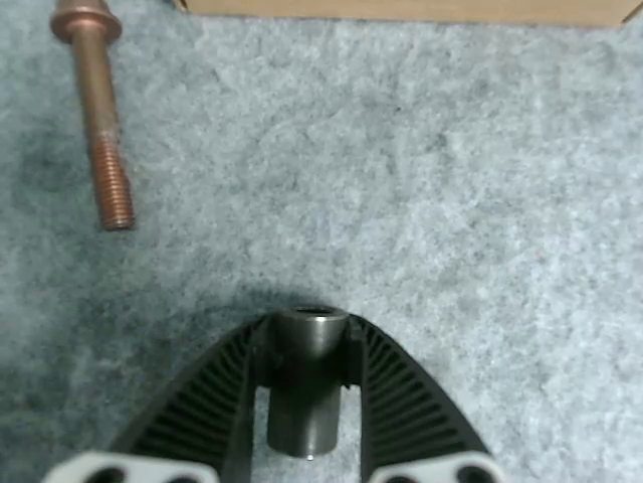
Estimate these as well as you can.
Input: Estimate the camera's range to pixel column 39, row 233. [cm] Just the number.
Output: 13.8
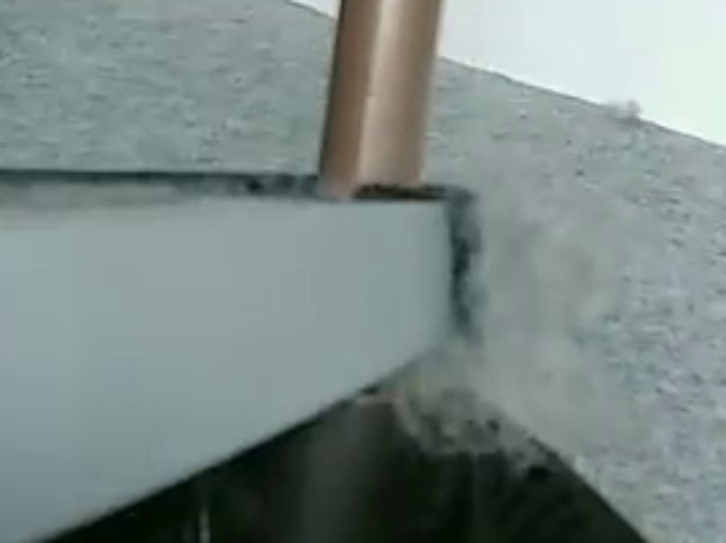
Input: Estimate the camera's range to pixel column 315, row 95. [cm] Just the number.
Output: 50.9
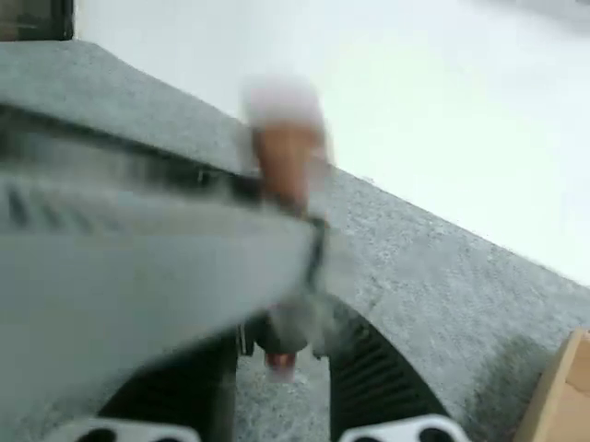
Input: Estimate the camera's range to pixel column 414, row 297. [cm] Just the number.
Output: 32.2
